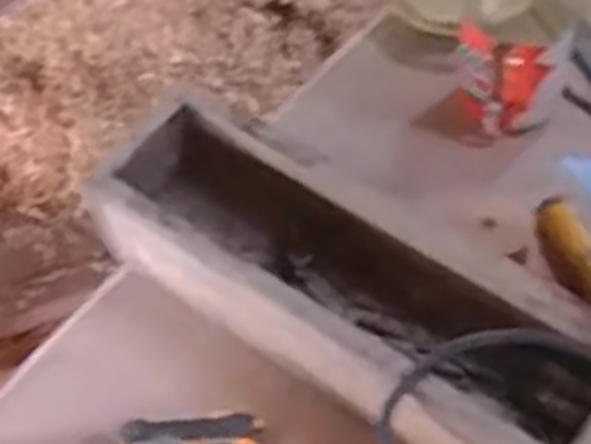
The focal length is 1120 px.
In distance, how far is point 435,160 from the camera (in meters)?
0.73

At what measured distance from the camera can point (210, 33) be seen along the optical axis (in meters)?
1.47

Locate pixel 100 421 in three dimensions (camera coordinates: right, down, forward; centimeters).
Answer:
(-11.0, 11.2, 64.0)

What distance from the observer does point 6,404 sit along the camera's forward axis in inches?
25.42

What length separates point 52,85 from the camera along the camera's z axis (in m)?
1.49

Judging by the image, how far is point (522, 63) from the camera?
2.161ft

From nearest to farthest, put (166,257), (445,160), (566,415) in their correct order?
(566,415), (166,257), (445,160)

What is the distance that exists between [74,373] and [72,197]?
2.609 ft

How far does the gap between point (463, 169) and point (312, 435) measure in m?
0.21

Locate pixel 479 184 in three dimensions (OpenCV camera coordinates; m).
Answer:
(0.121, -0.025, 0.728)

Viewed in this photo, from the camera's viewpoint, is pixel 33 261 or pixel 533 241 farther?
pixel 33 261

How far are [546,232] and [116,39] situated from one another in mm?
973

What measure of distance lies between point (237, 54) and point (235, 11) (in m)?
0.06

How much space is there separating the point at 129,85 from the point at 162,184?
78.8 cm

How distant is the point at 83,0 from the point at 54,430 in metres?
1.00

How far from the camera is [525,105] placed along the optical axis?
2.291 feet

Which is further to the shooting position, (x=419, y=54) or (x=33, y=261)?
(x=33, y=261)

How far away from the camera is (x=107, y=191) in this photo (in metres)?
0.63

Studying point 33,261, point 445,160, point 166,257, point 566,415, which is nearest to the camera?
point 566,415

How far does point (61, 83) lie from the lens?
58.59 inches

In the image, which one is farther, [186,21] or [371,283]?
[186,21]

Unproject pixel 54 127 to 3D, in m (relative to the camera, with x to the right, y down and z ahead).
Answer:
(-0.315, -0.124, 1.470)

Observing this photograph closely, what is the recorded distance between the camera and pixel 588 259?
2.077 feet
